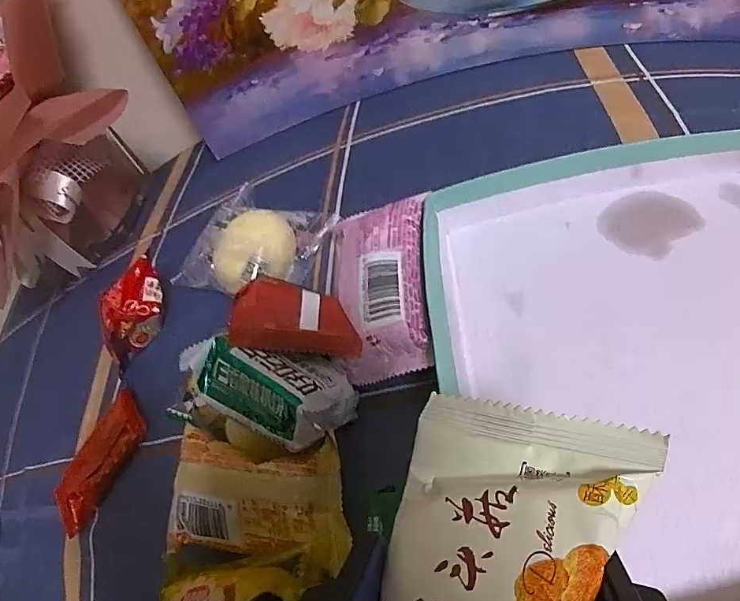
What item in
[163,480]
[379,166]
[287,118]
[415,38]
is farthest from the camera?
[287,118]

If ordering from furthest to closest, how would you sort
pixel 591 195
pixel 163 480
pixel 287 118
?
1. pixel 287 118
2. pixel 163 480
3. pixel 591 195

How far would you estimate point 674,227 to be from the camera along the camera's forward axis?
213mm

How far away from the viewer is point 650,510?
0.147 meters

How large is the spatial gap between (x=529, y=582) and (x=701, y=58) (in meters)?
0.410

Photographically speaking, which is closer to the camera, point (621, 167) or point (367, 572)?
point (367, 572)

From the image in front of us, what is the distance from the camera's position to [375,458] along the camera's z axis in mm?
216

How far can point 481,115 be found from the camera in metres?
0.334

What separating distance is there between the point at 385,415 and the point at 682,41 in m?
0.394

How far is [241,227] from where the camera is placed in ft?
0.995

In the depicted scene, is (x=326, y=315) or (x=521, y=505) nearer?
(x=521, y=505)

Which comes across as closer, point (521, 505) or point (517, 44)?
point (521, 505)

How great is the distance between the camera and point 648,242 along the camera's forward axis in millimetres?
214

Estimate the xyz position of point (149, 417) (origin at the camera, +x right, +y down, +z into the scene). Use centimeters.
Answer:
(-15.9, 7.2, 31.0)

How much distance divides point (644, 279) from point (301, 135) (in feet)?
1.075

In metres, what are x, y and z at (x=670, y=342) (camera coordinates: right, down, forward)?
(0.130, 0.013, 0.181)

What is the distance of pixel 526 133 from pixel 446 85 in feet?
0.367

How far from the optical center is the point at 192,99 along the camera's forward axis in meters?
0.431

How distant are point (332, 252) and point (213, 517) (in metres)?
0.178

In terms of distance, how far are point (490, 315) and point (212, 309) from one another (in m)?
0.204

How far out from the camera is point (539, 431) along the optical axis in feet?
0.338

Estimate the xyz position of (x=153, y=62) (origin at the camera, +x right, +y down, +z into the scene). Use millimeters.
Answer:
(-255, -279, 464)

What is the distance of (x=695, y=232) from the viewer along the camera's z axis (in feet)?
0.677
